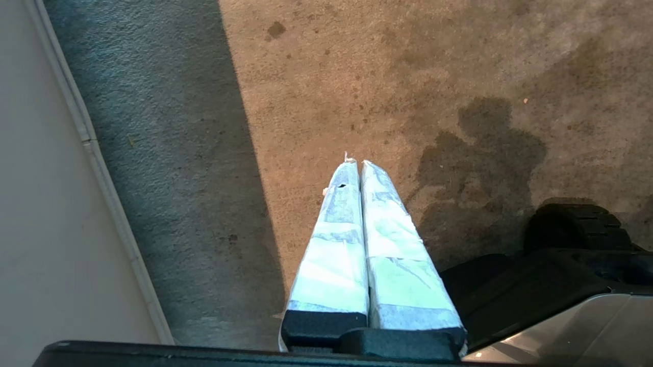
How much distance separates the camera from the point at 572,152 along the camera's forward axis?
486mm

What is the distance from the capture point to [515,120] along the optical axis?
0.47 m

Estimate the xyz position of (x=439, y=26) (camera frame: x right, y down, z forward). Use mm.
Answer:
(150, -222, 438)

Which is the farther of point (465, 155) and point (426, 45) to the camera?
point (465, 155)

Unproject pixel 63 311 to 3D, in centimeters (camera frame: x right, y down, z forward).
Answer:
(-21.9, 9.9, 27.2)

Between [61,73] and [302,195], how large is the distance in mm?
326

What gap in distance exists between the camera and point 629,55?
17.32 inches

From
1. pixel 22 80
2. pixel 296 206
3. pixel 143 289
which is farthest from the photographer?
pixel 296 206

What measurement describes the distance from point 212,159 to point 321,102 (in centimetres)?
19.0

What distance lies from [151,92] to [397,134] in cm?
36.7

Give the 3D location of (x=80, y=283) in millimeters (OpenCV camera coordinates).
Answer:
(-223, 83, 296)

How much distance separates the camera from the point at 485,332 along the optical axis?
315 mm

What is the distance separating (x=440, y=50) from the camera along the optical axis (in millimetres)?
448

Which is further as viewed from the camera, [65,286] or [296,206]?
[296,206]

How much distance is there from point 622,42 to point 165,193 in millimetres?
691

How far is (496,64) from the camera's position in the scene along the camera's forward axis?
45.0 centimetres

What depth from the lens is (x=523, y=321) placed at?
300mm

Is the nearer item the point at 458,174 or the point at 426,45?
the point at 426,45

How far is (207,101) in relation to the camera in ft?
1.58

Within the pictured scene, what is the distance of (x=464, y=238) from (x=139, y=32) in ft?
1.89

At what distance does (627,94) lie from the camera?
45.6cm

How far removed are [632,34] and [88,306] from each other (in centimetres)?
70.8

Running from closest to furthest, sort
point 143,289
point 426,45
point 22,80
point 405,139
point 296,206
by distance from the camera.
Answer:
point 22,80 → point 143,289 → point 426,45 → point 405,139 → point 296,206
